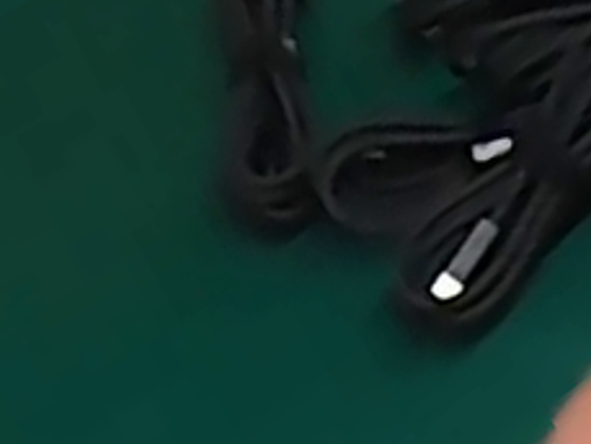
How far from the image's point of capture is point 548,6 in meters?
0.483

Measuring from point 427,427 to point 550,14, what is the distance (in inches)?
5.15

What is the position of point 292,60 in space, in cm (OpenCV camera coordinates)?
(-0.1, -5.2, 49.7)

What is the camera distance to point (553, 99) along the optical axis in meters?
0.446

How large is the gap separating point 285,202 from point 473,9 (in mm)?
91

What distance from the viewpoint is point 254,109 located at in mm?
486

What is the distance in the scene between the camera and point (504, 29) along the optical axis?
1.558 feet

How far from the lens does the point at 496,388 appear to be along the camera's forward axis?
45.0cm

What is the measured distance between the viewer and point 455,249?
17.23 inches

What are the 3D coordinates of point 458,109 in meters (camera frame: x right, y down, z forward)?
(0.051, -0.035, 0.477)

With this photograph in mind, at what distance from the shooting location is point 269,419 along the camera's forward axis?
0.462 meters

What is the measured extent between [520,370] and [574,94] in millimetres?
83

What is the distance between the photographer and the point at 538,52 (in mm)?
463

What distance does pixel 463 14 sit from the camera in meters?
0.495

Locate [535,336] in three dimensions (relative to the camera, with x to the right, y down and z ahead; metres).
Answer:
(0.070, 0.034, 0.449)
